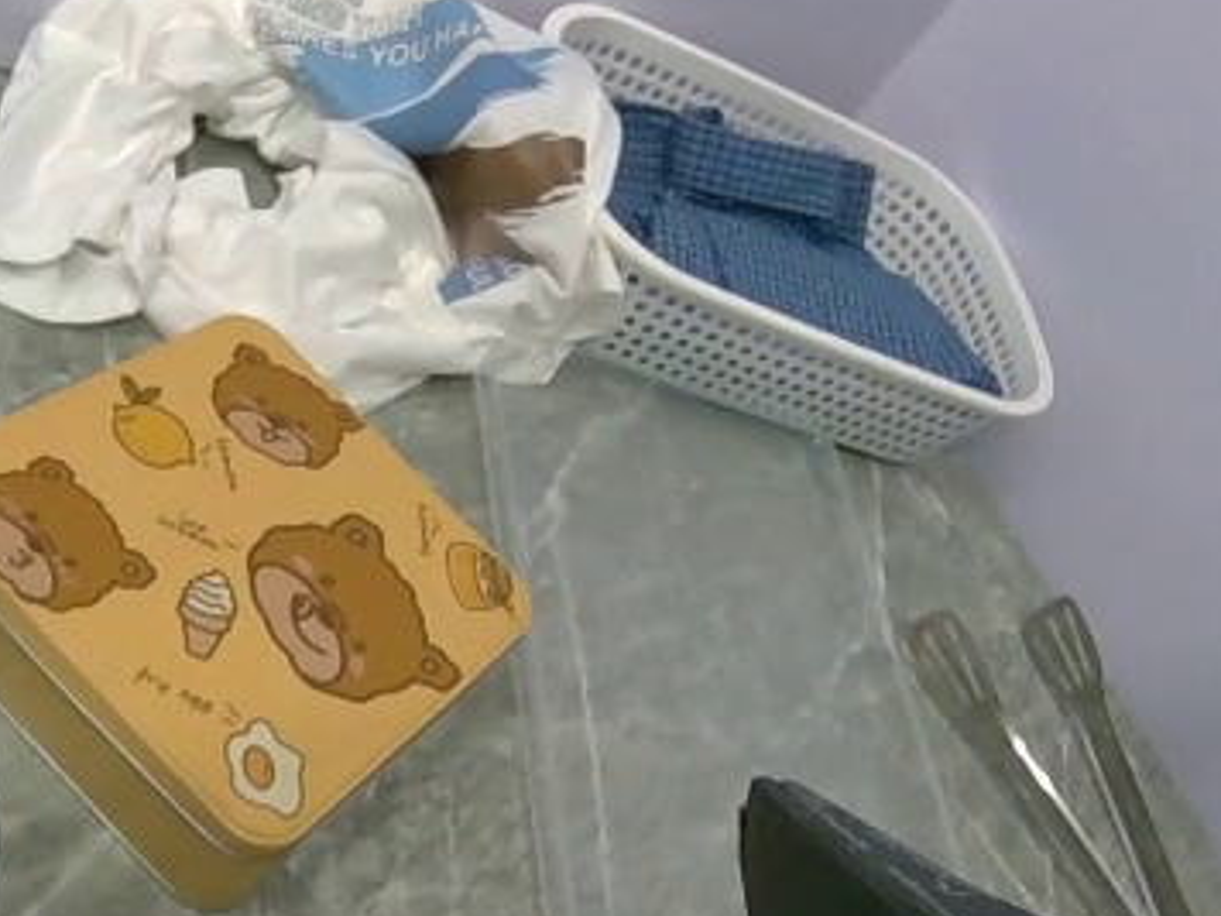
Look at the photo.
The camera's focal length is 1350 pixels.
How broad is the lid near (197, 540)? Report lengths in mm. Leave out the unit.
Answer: 180
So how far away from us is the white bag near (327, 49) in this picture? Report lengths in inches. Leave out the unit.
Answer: 27.0
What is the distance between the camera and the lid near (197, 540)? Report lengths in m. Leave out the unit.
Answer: 0.490
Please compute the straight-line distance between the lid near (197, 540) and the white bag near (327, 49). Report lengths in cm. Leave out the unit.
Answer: 33.2
